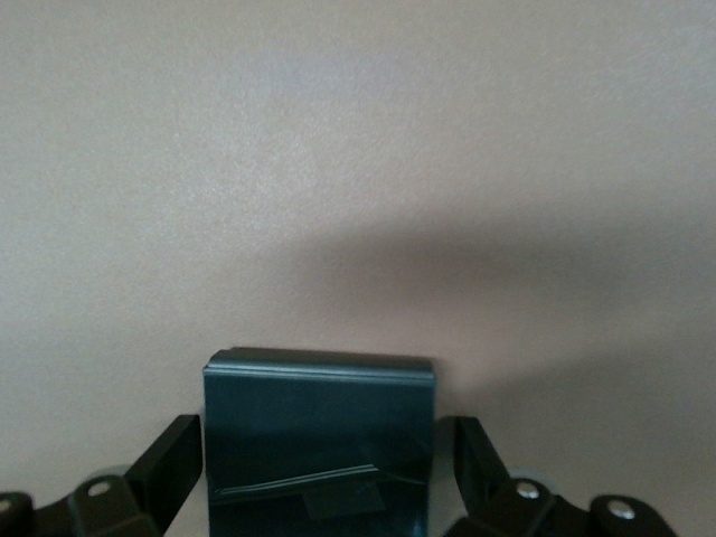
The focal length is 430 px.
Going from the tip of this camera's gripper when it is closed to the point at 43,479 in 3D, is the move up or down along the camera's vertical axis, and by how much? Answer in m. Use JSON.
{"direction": "down", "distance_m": 0.020}

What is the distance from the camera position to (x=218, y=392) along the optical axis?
0.438 ft

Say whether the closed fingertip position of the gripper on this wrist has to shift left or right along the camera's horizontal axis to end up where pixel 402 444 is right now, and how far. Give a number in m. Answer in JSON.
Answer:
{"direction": "right", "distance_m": 0.023}

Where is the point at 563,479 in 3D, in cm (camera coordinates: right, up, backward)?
(6.9, -7.1, -14.5)

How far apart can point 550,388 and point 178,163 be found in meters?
0.145

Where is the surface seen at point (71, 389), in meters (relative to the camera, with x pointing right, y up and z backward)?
(-0.106, -0.044, -0.157)

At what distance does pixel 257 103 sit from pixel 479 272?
9.0 cm

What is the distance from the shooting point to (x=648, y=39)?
12.7 cm

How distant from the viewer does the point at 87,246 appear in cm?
15.0

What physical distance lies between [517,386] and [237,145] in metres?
0.122

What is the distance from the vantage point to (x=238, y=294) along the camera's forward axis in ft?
0.484

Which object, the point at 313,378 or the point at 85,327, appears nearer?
the point at 313,378

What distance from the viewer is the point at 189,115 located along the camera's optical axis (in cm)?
14.2

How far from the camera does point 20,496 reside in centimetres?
11.2

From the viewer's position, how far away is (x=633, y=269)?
0.444 feet

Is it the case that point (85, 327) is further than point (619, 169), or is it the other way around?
point (85, 327)

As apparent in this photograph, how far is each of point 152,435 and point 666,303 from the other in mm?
181

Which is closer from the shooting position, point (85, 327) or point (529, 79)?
point (529, 79)

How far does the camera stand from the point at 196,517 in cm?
15.3

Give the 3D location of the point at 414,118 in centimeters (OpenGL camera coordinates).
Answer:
(1.7, 4.8, -13.6)

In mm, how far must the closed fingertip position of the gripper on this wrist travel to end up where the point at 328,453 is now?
29

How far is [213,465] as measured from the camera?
0.137 metres

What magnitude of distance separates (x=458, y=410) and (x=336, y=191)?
0.083m

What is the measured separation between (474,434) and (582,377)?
41mm

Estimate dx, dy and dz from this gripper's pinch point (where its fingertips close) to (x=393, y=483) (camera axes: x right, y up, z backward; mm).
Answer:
(21, -6, 30)
